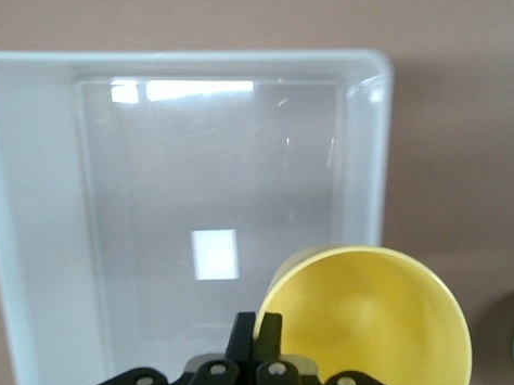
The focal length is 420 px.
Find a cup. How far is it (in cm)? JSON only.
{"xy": [363, 308], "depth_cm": 21.5}
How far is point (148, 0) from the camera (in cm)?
31.7
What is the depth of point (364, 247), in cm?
15.8
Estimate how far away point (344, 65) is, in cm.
26.3
